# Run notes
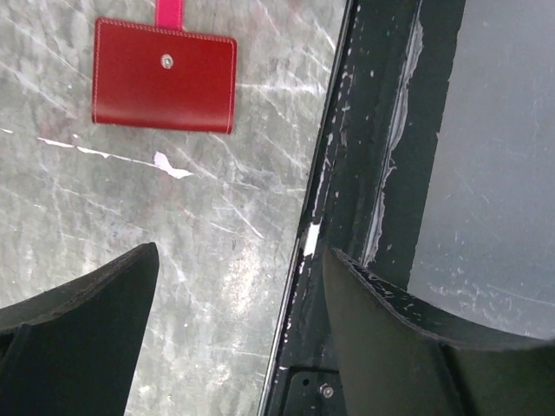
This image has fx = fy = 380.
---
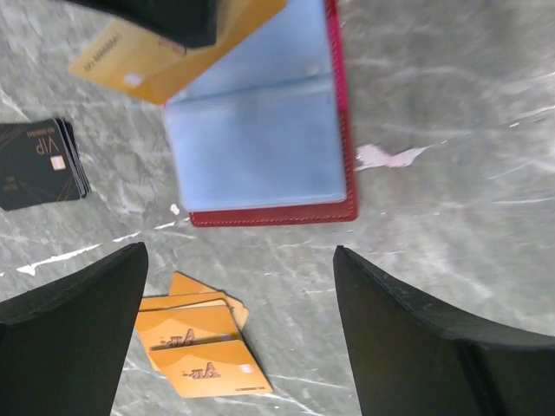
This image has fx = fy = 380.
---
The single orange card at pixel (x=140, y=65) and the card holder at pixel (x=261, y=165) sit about 7.8 centimeters from each other.
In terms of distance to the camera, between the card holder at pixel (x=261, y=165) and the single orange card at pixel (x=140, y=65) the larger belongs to the card holder.
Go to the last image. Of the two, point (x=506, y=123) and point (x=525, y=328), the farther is point (x=525, y=328).
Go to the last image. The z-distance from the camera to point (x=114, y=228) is 26.1 centimeters.
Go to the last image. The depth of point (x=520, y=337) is 6.8 centimeters.
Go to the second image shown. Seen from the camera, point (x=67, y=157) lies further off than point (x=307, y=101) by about 5.4 centimeters.
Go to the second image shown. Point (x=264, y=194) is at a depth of 21.0 centimeters.
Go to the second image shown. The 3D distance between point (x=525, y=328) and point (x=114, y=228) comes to 26.0 centimeters.
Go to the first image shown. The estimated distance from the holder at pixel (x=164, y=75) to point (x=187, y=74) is 1.8 centimeters.
